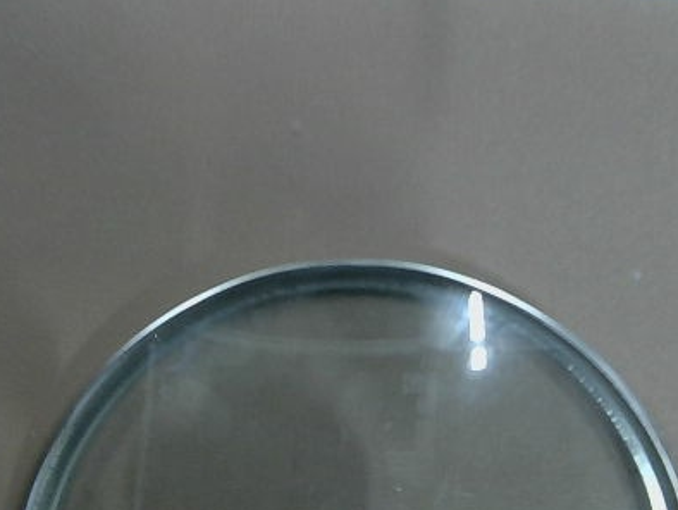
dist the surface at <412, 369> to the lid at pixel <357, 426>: 0.021m.
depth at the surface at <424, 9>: 0.204m.
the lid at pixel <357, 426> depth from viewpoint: 0.213m.
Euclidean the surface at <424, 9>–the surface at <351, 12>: 0.019m.
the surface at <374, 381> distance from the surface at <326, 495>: 0.032m.
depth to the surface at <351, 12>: 0.204m.
